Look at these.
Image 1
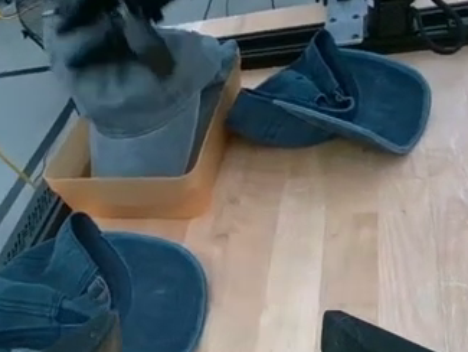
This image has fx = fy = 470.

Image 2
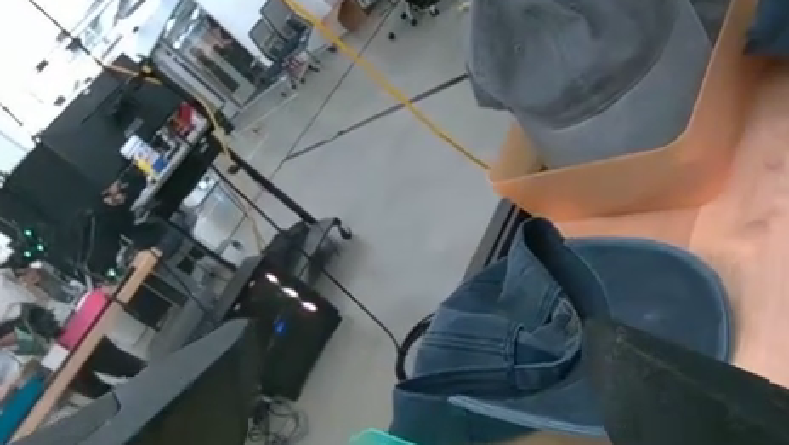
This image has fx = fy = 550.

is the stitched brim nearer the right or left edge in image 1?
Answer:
left
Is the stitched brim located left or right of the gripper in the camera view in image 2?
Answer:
right
